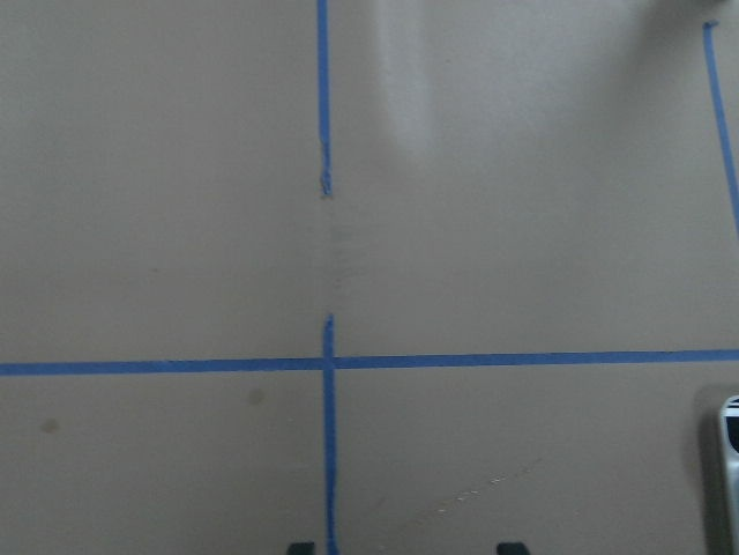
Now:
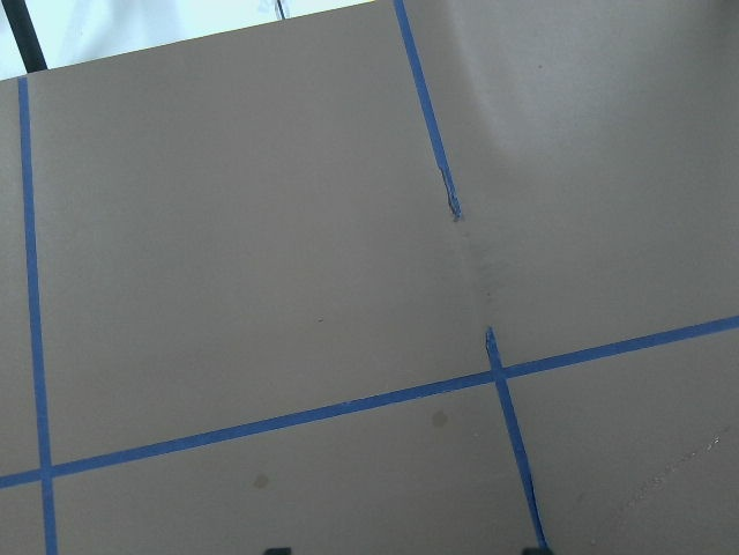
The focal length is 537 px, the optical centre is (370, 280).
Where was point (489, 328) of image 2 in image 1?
[329, 315]
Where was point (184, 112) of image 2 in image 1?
[62, 19]
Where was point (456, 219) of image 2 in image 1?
[324, 196]
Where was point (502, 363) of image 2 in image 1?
[335, 352]
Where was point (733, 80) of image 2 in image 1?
[633, 119]
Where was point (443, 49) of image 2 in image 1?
[356, 19]
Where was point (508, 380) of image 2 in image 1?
[336, 371]
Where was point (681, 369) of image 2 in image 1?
[510, 392]
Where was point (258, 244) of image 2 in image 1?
[108, 177]
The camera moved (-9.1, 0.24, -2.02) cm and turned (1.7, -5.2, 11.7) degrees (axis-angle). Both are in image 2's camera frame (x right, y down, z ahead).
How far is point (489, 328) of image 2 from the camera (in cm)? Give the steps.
Same point in image 1: (329, 315)
Lens distortion: small
With the camera's turn undone = (329, 315) rotated by (-1.7, 5.2, -11.7) degrees = (387, 333)
Disparity in x = 387 - 489 = -102 px
Pixels from centre = 387 - 370 = 17 px
Depth = (focal length * move right - pixels from centre * move ahead) / disparity = (537 * (-9.1) - 17 * (-2.02)) / (-102) = (-4886.7 - (-34.34)) / (-102) = -4852.36 / (-102) = 47.6 cm
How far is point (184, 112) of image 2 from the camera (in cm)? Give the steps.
Same point in image 1: (62, 19)
Lens distortion: small
With the camera's turn undone = (62, 19) rotated by (-1.7, 5.2, -11.7) degrees = (85, 109)
Disparity in x = 85 - 184 = -99 px
Pixels from centre = 85 - 370 = -285 px
Depth = (focal length * move right - pixels from centre * move ahead) / disparity = (537 * (-9.1) - (-285) * (-2.02)) / (-99) = (-4886.7 - 575.7) / (-99) = -5462.4 / (-99) = 55.2 cm
